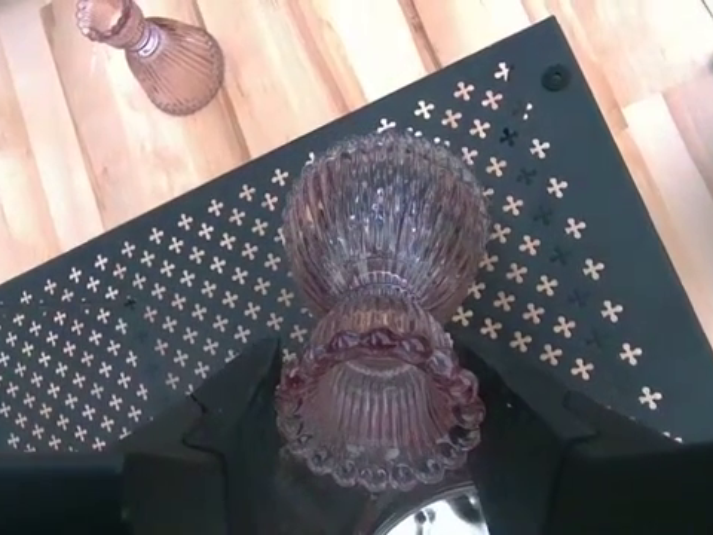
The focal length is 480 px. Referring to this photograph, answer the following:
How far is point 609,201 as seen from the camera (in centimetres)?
17.8

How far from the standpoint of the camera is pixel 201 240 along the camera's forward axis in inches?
8.23

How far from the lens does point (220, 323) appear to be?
20.6cm

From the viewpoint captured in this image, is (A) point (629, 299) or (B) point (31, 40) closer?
(A) point (629, 299)

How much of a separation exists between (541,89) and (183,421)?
0.572 feet

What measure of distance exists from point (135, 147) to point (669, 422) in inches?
14.97

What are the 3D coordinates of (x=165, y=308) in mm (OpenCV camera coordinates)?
(-87, 19, 212)

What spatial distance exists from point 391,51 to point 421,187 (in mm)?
240

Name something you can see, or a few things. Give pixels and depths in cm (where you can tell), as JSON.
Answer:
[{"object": "tabletop", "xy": [30, 135], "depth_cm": 39.6}, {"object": "ribbed pink glass candle holder", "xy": [383, 240]}, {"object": "black perforated tray", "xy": [149, 342], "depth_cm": 21.3}]

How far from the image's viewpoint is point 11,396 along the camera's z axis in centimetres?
22.7

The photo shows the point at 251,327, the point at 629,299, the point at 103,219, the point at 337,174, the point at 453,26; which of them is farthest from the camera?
the point at 103,219

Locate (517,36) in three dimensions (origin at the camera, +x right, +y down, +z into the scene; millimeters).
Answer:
(61, -87, 186)

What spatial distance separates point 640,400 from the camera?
0.174 meters

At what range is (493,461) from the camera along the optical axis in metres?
0.083

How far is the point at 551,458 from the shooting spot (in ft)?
0.215

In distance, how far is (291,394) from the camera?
3.59 inches

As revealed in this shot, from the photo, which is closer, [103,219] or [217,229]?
[217,229]

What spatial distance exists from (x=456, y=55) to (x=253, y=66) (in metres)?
0.148
